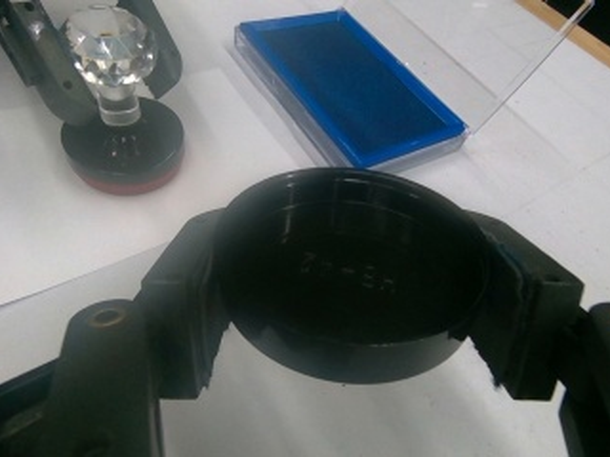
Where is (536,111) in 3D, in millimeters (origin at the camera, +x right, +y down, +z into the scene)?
(170, -86, 301)

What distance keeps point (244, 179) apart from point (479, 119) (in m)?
0.173

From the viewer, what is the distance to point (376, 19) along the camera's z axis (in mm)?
332

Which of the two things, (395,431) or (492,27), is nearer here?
(395,431)

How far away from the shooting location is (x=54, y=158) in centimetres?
19.3

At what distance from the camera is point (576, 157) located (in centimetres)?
27.7

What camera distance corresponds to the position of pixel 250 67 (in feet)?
0.854

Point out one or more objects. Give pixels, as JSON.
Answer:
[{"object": "round black cap", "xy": [353, 273]}]

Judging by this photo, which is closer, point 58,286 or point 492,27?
point 58,286

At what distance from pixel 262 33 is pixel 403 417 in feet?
0.754

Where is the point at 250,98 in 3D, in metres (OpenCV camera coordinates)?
(-0.032, -0.077, 0.245)

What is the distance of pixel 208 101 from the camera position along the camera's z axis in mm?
237

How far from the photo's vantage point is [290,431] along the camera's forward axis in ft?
0.477

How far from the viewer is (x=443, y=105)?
0.819 feet

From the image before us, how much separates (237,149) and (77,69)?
8.8cm

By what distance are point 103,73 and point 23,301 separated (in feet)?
0.294

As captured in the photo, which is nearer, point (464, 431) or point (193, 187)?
point (464, 431)

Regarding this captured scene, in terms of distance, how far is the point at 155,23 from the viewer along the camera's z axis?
0.174 meters
